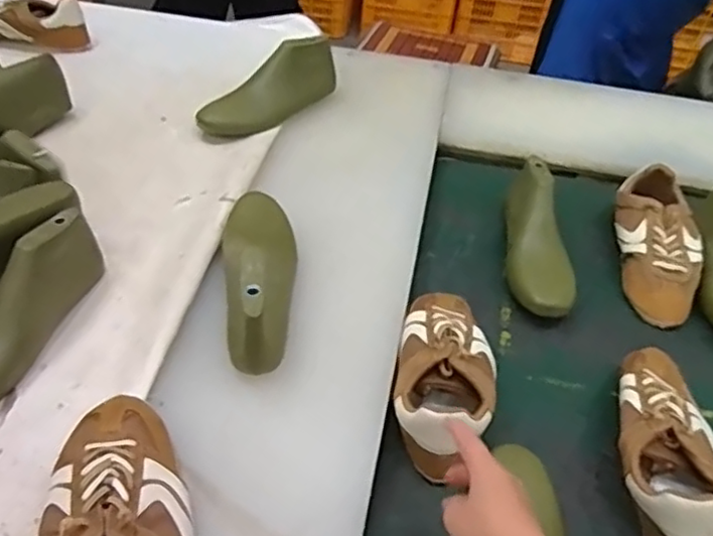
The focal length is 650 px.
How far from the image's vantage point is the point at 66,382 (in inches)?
24.79

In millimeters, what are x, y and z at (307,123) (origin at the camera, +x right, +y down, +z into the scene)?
(-81, -225, 1035)

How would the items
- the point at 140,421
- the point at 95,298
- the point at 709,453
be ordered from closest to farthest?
the point at 140,421, the point at 709,453, the point at 95,298

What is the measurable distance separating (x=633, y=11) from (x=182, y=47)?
863 millimetres

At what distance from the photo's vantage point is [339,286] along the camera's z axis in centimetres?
76.8

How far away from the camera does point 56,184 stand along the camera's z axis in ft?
2.43

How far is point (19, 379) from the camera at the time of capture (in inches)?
24.28

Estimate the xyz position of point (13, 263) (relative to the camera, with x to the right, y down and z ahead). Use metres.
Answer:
(-0.344, -0.003, 0.629)

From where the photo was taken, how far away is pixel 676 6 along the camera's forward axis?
132.2 centimetres

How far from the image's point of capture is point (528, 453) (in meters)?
0.63

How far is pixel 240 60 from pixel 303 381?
74.2 cm

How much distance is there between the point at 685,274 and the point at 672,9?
0.72 m

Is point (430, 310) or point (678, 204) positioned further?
point (678, 204)

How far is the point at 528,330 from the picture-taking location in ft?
2.66

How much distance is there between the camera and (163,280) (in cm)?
74.0

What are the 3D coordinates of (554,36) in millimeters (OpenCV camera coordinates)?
(394, -464, 1373)

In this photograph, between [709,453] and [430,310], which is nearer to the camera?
[709,453]

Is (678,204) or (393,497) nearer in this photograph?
(393,497)

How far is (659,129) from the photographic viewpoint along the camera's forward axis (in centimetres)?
110.6

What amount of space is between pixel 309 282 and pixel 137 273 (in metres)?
0.20

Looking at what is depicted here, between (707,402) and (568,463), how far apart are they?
20.3 centimetres

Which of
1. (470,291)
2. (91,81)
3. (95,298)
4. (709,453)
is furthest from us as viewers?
(91,81)

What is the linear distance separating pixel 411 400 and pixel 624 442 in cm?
20.6
